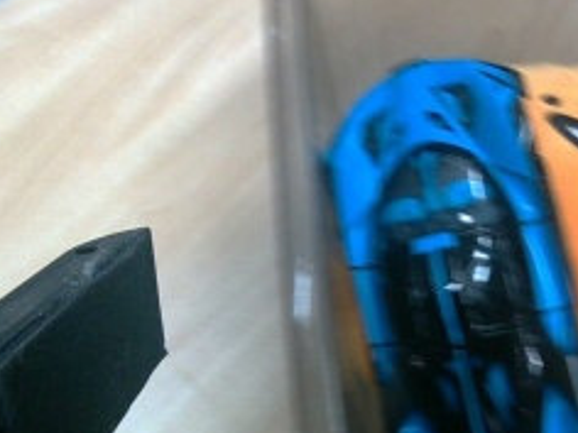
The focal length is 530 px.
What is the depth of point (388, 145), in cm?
16.5
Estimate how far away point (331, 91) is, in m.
0.303
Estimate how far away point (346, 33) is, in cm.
31.7
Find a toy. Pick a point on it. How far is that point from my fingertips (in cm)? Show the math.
Where the fingertips would meet: at (407, 270), depth ≈ 11.4 cm
Toy: at (498, 419), depth ≈ 14.2 cm
Forward = object depth − fingertip depth = 14.2 − 11.4 = 2.8 cm
Right of the fingertips ≈ 2.7 cm
Down from the fingertips ≈ 4.2 cm
Total distance = √(forward² + right² + down²) = √(2.8² + 2.7² + 4.2²) = 5.7 cm
